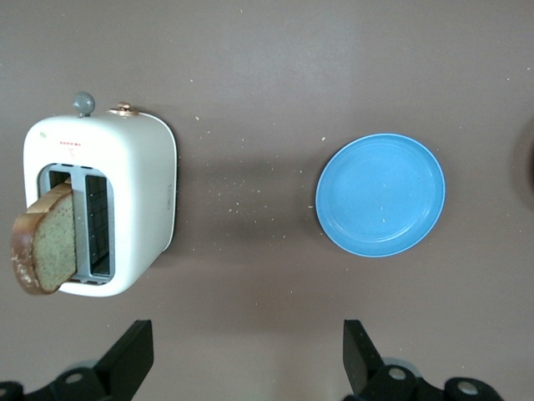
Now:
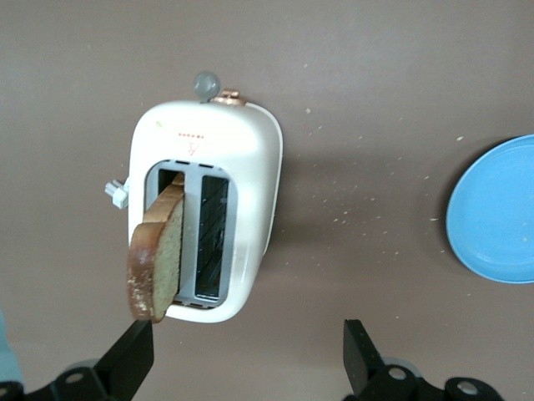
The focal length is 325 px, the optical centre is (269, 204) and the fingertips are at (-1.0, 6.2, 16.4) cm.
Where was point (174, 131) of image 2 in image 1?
[56, 140]
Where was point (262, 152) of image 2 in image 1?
[132, 156]
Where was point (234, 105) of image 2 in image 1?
[125, 116]
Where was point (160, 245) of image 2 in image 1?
[42, 230]
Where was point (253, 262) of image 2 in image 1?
[138, 245]
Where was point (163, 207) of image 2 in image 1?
[46, 201]
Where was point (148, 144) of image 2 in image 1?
[36, 150]
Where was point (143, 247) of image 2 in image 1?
[23, 231]
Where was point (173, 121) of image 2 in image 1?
[55, 132]
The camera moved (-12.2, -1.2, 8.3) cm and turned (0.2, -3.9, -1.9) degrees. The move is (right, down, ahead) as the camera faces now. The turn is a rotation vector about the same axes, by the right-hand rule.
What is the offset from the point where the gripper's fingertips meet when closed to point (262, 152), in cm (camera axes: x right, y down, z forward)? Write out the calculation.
Same point in image 1: (132, 156)
Lens distortion: small
With the camera's turn undone = (132, 156) rotated by (-0.2, 3.9, 1.9) degrees = (159, 154)
Parallax in x = 159 - 262 = -103 px
Pixels from centre = 159 - 269 = -110 px
Depth = (focal length * move right - pixels from centre * move ahead) / parallax = (325 * (-12.2) - (-110) * 8.3) / (-103) = (-3965 - (-913)) / (-103) = -3052 / (-103) = 29.6 cm
Right of the camera = (x - centre x) * depth / focal length = (262 - 269) * 29.6 / 325 = -0.6 cm
Down from the camera = (y - centre y) * depth / focal length = (152 - 204) * 29.6 / 325 = -4.7 cm
From the fingertips = (right, down, depth) - fingertips = (-0.6, -4.7, 29.6) - (-1.0, 6.2, 16.4) = (0.4, -10.9, 13.2) cm
Between the fingers? no
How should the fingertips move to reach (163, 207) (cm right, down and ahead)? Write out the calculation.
Same point in image 1: (46, 201)
Lens distortion: small
With the camera's turn undone = (46, 201) rotated by (-0.2, 3.9, 1.9) degrees = (77, 196)
Parallax in x = 77 - 163 = -86 px
Pixels from centre = 77 - 269 = -192 px
Depth = (focal length * move right - pixels from centre * move ahead) / parallax = (325 * (-12.2) - (-192) * 8.3) / (-86) = (-3965 - (-1593.6)) / (-86) = -2371.4 / (-86) = 27.6 cm
Right of the camera = (x - centre x) * depth / focal length = (163 - 269) * 27.6 / 325 = -9.0 cm
Down from the camera = (y - centre y) * depth / focal length = (207 - 204) * 27.6 / 325 = 0.3 cm
From the fingertips = (right, down, depth) - fingertips = (-9.0, 0.3, 27.6) - (-1.0, 6.2, 16.4) = (-8.0, -5.9, 11.2) cm
Between the fingers? no
